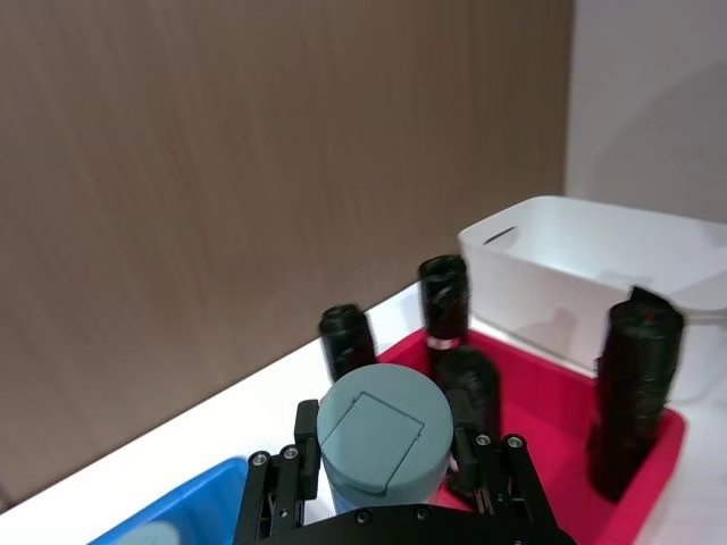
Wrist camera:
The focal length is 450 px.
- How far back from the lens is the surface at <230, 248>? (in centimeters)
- 50.4cm
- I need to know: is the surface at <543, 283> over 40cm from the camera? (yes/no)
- yes
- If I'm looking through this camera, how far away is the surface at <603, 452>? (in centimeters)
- 33.2cm
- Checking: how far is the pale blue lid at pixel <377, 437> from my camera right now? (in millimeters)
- 161mm
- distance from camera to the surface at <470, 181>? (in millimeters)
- 743mm
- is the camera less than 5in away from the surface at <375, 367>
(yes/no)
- no
